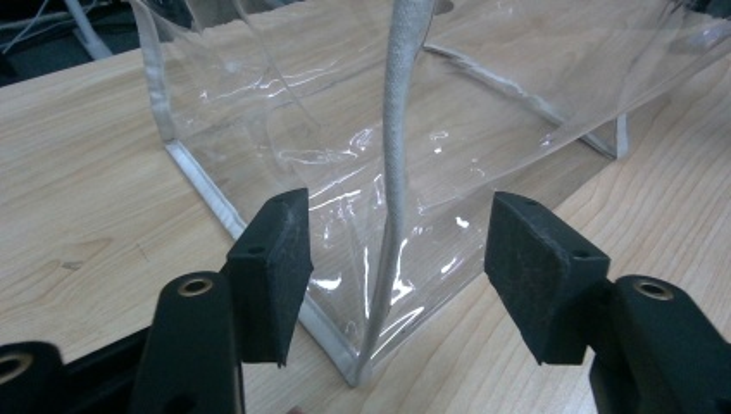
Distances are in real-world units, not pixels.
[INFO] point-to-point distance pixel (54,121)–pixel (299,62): 19 cm
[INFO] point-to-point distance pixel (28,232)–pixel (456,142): 27 cm
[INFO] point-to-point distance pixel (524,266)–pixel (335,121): 21 cm
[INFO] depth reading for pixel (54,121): 27 cm
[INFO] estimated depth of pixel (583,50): 37 cm
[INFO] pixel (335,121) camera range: 28 cm
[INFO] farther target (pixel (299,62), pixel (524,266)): pixel (299,62)
